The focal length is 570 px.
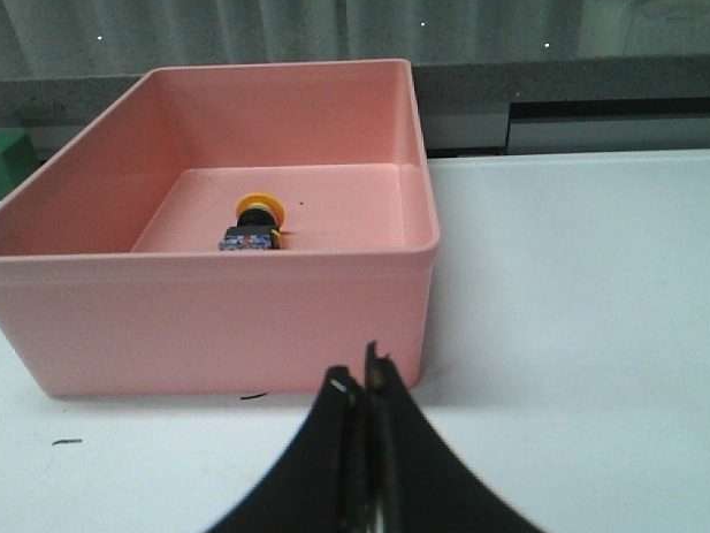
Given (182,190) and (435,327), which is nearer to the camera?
(435,327)

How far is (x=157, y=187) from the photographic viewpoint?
1.652ft

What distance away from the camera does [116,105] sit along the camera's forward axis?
1.451 feet

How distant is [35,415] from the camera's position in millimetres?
322

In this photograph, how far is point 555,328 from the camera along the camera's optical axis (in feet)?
1.189

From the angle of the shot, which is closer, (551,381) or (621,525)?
(621,525)

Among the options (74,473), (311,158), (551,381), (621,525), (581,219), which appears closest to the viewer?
(621,525)

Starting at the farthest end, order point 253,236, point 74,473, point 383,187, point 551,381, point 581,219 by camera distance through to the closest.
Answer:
point 383,187
point 581,219
point 253,236
point 551,381
point 74,473

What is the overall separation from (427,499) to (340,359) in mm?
234

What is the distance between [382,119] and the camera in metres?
0.534

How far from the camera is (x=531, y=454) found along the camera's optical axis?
286 mm

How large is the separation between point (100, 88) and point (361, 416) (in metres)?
0.544

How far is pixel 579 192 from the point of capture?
1.661 ft

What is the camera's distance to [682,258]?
41.7 centimetres

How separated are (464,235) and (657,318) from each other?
0.151 metres

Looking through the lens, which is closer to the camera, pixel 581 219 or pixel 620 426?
pixel 620 426

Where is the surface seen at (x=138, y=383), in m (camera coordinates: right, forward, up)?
(-0.121, 0.319, -0.065)

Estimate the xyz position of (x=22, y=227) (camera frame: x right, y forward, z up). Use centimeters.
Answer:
(-19.0, 32.5, 2.2)

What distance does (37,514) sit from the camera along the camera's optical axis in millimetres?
272

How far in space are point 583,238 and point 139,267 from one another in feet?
1.093

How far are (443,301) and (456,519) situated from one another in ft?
1.077

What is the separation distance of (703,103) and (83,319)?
563mm

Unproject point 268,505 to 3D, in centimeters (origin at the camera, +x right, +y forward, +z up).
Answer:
(-1.0, 6.9, -2.9)
